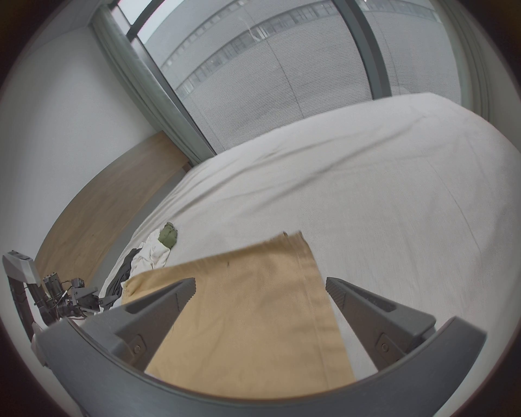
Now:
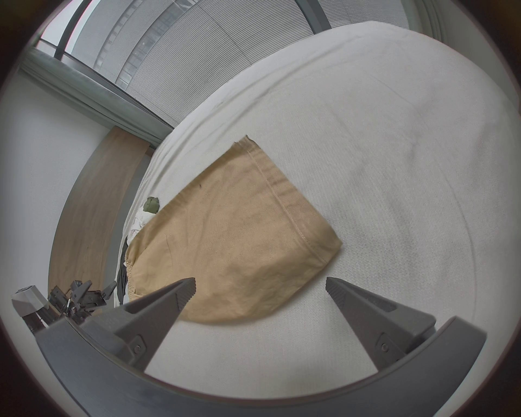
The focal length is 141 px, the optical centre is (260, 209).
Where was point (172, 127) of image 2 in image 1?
[214, 152]
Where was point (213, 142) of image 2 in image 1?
[254, 206]
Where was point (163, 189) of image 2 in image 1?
[185, 224]
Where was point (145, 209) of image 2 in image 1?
[160, 239]
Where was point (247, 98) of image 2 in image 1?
[303, 164]
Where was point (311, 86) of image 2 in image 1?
[385, 185]
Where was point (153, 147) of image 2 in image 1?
[191, 164]
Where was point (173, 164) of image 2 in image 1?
[204, 202]
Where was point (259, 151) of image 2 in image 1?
[311, 263]
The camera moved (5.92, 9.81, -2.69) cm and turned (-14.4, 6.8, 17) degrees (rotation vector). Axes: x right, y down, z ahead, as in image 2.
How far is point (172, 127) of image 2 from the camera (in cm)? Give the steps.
In image 1: (214, 152)
Lens distortion: too large to triangulate
Depth ≈ 101.5 cm
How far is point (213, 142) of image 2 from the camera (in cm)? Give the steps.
In image 1: (254, 206)
Lens distortion: too large to triangulate
Depth ≈ 33.5 cm
